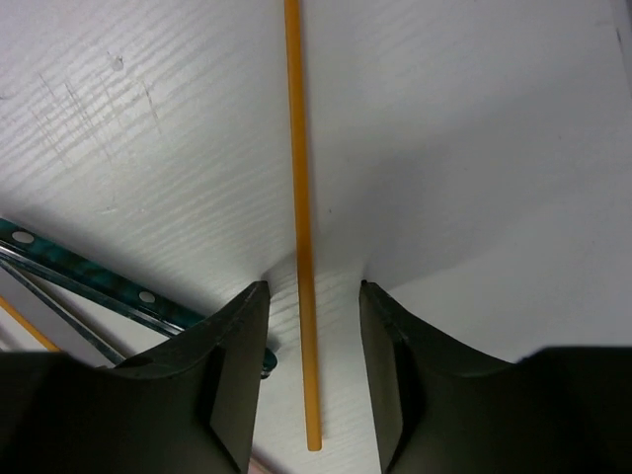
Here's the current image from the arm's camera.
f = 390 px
**Would the teal knife at pixel [89, 281] sit on the right once the photo is rotated through 180 degrees?**
Yes.

**Swiping on a touchscreen showing this image from the orange utensil handle at pixel [300, 227] straight over to the teal knife at pixel [89, 281], would the swipe go right or left?**
Left.

